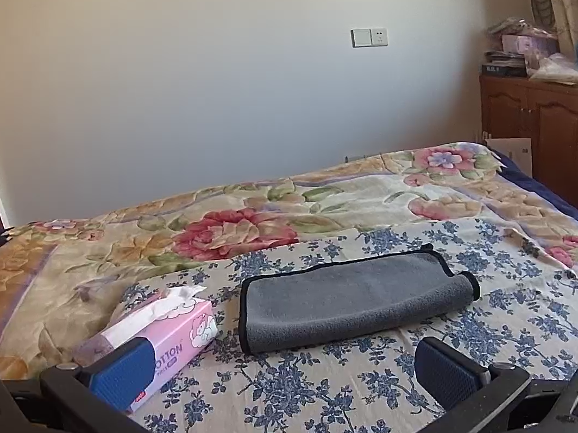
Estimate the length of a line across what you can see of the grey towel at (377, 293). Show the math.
True span: about 28.9 cm
Opposite edges: (239, 319), (473, 276)
Apparent span = sqrt((473 - 239)^2 + (319 - 276)^2) = 238 px
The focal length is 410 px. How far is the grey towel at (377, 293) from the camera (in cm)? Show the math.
Distance = focal length * true span / apparent span = 410 * 28.9 / 238 = 49.8 cm
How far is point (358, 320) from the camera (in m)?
0.450
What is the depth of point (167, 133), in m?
1.690
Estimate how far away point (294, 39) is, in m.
1.601
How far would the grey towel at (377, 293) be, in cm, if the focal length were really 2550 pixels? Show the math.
Distance = focal length * true span / apparent span = 2550 * 28.9 / 238 = 309.6 cm
